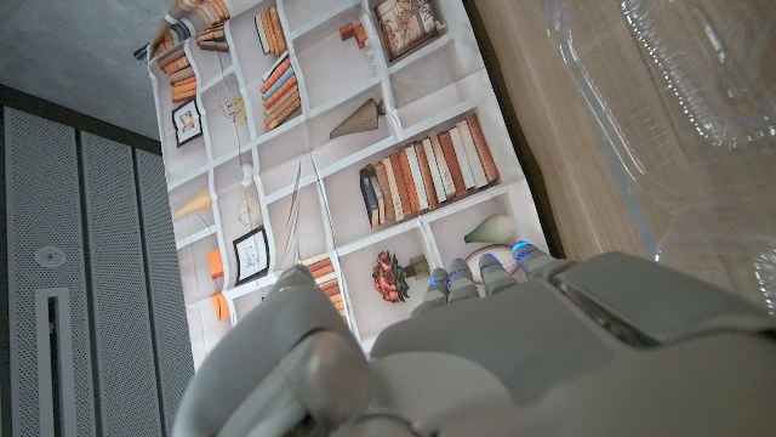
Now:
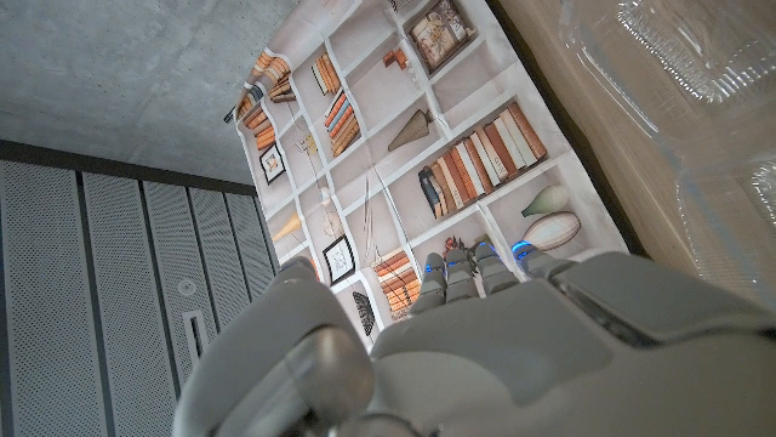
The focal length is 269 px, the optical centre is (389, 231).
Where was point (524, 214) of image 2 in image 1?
[466, 240]
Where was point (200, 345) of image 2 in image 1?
[57, 333]
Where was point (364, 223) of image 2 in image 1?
[288, 217]
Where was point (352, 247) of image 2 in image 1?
[269, 242]
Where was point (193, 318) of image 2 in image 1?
[53, 298]
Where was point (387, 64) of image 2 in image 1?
[344, 38]
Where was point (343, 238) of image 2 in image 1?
[261, 230]
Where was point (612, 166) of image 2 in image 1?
[562, 206]
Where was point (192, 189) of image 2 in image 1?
[85, 135]
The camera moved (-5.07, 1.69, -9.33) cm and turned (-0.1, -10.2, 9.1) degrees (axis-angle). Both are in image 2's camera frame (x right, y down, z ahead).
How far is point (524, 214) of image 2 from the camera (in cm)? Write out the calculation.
Same point in image 1: (466, 240)
Lens distortion: small
Without the rotation = (466, 240) rotated by (0.1, 10.2, -9.1) degrees = (521, 223)
Shift in y = 223 − 214 = 9 px, too small to triangulate
Depth by eye ≈ 54.9 cm
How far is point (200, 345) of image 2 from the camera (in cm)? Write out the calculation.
Same point in image 1: (57, 333)
Lens distortion: small, but non-square pixels can throw off triangulation
Depth by eye ≈ 121.1 cm
